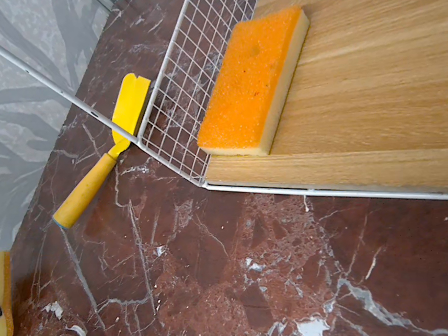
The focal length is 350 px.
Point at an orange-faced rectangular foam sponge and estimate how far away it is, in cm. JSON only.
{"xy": [266, 41], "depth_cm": 29.4}
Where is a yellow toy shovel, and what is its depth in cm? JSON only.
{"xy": [127, 115], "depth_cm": 45.0}
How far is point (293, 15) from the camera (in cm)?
28.3
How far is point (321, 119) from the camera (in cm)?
25.9
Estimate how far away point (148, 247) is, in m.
0.361
